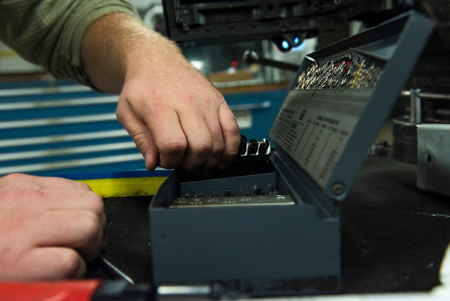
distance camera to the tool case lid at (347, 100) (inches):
15
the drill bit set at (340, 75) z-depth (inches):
18
